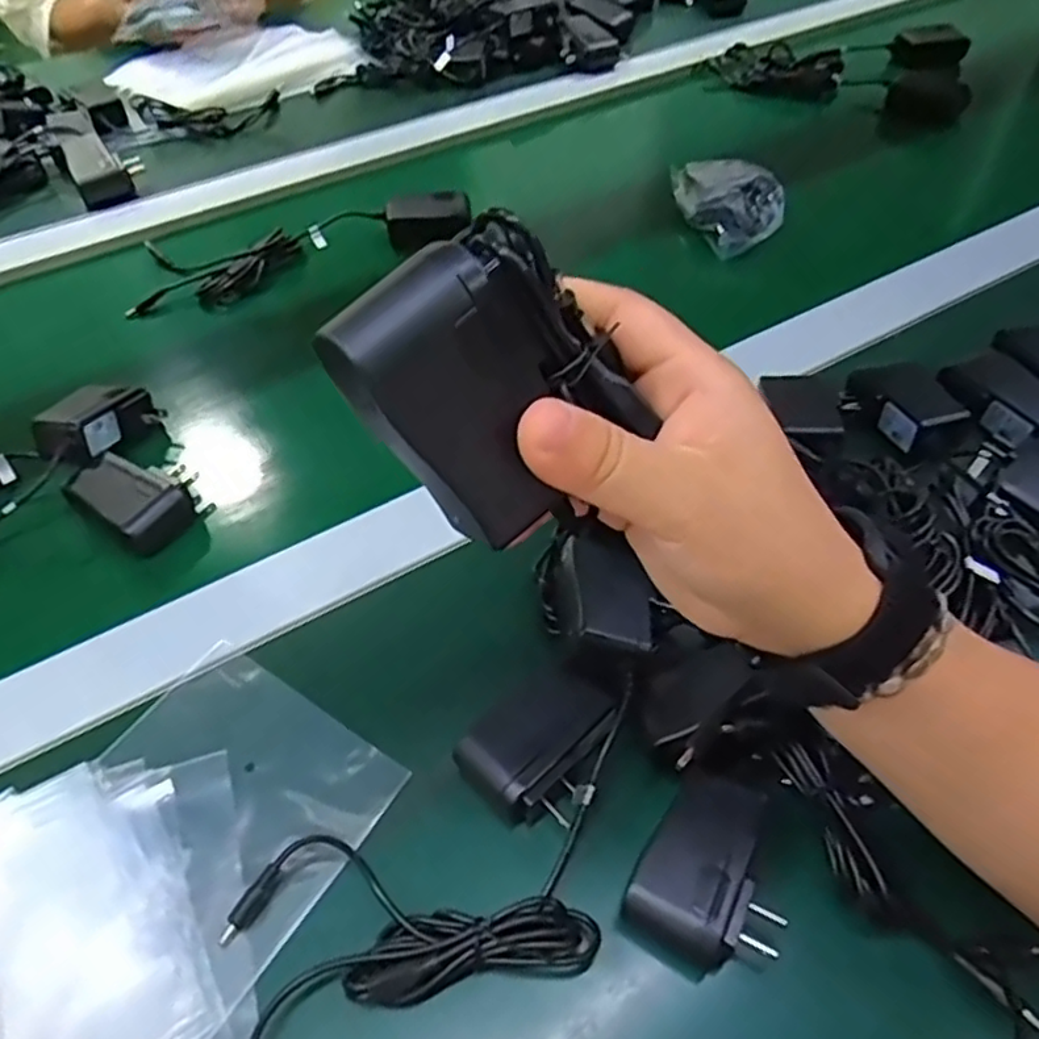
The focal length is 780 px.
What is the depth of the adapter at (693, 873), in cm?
32.6
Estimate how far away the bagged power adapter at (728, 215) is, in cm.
66.7
